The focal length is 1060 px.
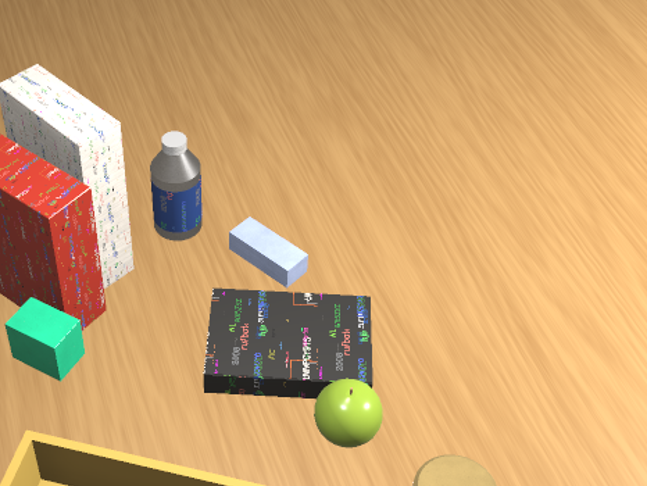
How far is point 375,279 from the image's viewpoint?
1306 mm

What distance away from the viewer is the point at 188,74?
5.160 feet

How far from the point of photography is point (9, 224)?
112.7cm

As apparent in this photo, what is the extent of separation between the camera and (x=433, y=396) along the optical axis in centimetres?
118.9

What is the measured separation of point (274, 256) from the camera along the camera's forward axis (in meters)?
1.281

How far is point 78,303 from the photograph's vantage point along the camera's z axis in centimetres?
118.4

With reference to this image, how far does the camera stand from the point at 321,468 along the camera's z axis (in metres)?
1.113

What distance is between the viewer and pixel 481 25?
5.589 feet

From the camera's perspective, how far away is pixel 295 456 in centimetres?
112.1
